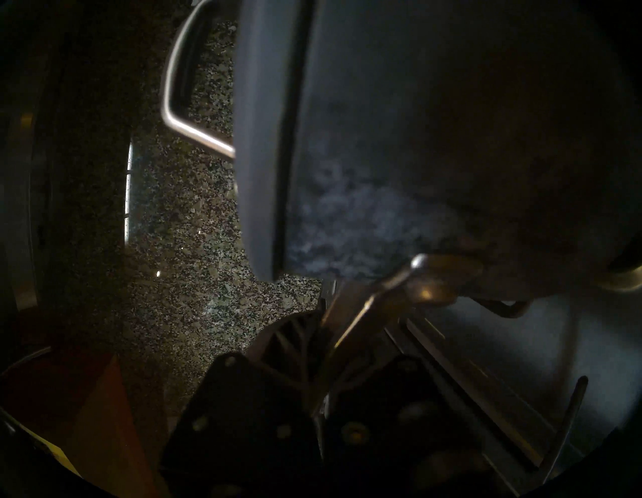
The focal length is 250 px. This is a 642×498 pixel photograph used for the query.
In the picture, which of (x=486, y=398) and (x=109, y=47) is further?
(x=109, y=47)

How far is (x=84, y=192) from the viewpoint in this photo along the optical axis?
0.383 metres

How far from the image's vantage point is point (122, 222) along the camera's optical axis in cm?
41.6

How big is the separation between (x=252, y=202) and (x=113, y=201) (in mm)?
514

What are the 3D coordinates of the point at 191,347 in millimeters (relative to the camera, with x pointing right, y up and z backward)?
(-282, -224, -516)

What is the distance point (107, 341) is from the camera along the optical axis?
1.545 feet

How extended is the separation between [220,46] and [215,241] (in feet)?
1.148

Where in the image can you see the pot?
(434, 173)

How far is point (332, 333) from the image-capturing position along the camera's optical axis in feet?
0.257

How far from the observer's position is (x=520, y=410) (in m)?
0.107

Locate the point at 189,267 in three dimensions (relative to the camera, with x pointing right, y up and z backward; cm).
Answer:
(-25.2, -4.0, -46.6)

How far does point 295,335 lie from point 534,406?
140mm

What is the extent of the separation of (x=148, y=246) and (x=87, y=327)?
0.259 metres

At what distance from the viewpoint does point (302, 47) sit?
32 millimetres

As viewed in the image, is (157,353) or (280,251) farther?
(157,353)

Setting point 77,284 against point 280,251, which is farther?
point 77,284

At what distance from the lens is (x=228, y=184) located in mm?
438

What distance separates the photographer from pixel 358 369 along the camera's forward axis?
7.4cm
